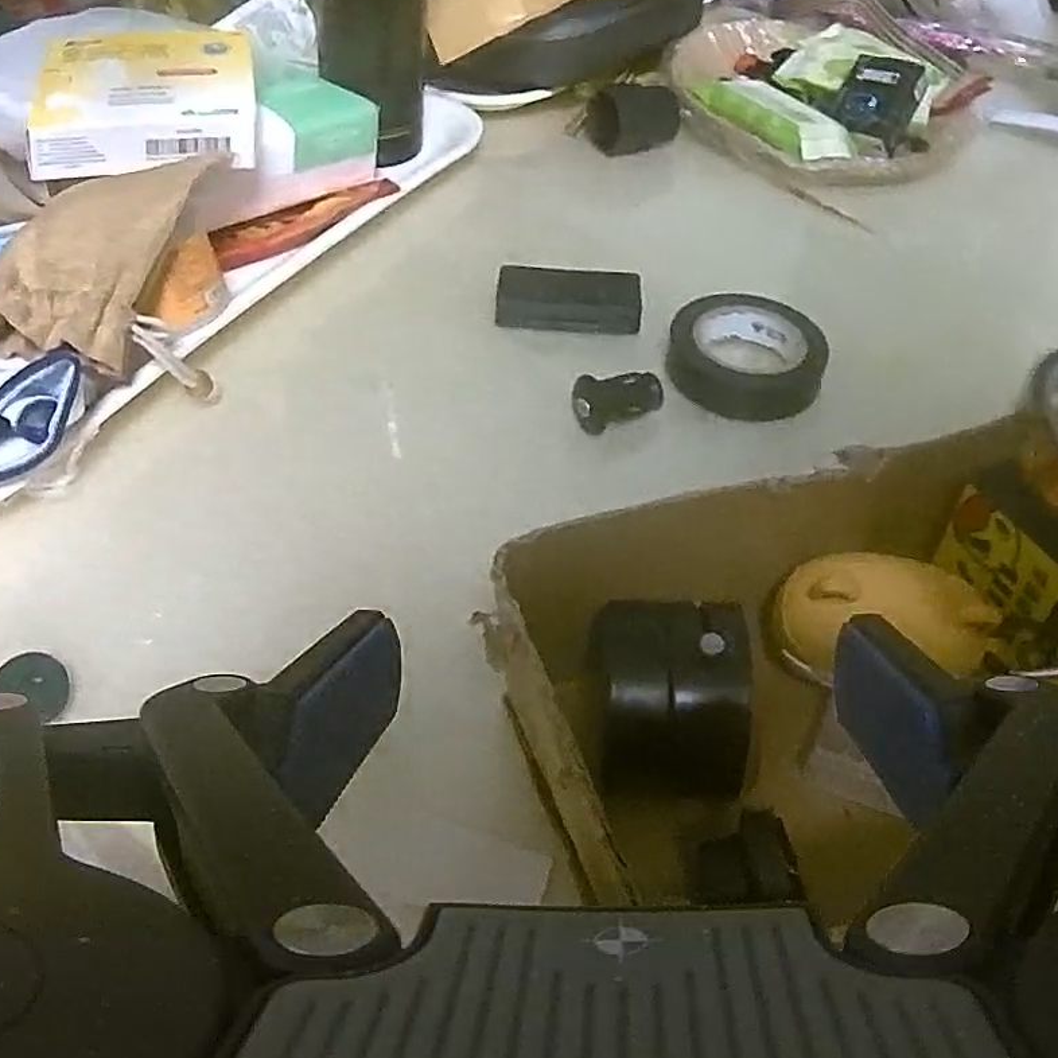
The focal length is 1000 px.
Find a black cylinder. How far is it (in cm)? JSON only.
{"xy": [676, 692], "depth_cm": 25.2}
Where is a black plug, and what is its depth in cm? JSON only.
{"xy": [615, 399], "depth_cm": 40.7}
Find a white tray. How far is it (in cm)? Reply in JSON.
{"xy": [413, 181], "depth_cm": 53.3}
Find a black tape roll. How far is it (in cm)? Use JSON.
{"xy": [746, 358], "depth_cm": 46.7}
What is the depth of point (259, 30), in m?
0.530
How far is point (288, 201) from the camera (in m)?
0.498
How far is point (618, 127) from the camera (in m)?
0.605
